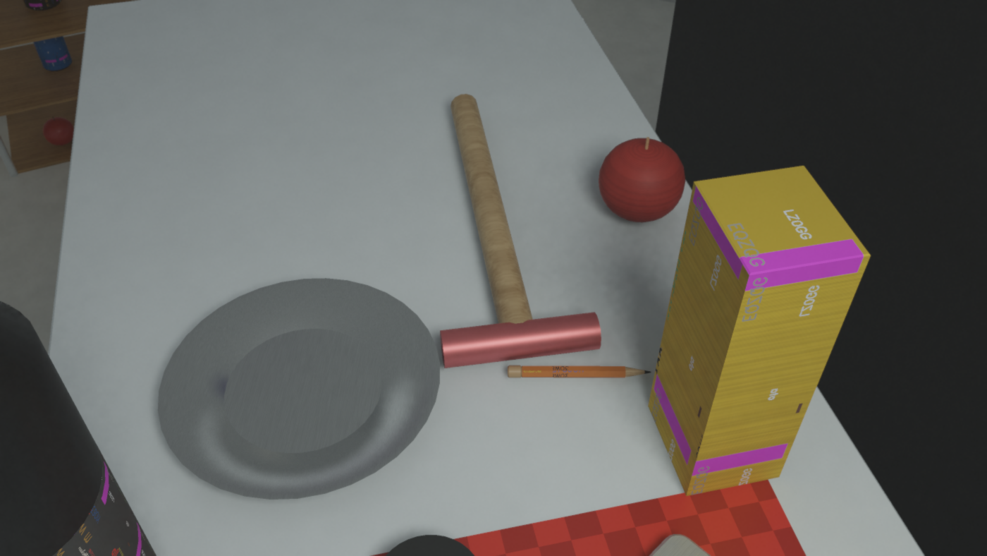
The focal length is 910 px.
The front-to-back separation from the box at 750,324 back to the pencil at 572,371 is one hundred seventy-two millimetres.
Of the surface at 859,268 and the surface at 794,480, the one farther from the camera is the surface at 794,480.
Behind the plate at 299,389, at a greater camera distance, sits the surface at 668,260, by ninety-five millimetres.
The surface at 762,470 lies at roughly five hundred sixty-three millimetres from the camera.
The estimated distance from the pencil at 572,371 to the plate at 299,389 is one hundred eighty-seven millimetres.
